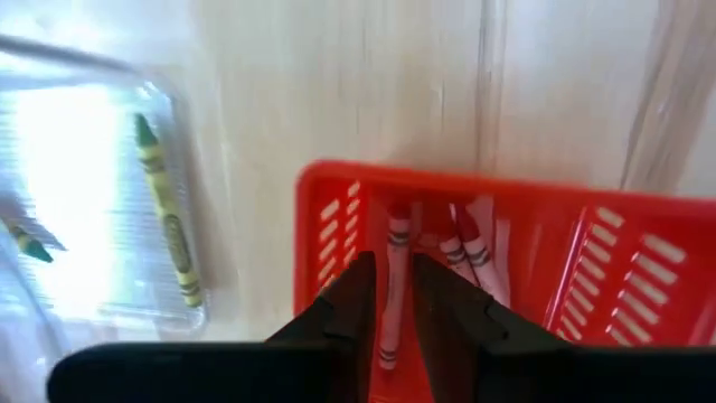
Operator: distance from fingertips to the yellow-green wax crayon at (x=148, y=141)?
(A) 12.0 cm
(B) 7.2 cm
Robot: A
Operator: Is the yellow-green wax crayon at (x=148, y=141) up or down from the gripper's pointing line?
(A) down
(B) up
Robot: B
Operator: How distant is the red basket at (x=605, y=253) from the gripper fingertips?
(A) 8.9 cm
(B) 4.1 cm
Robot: A
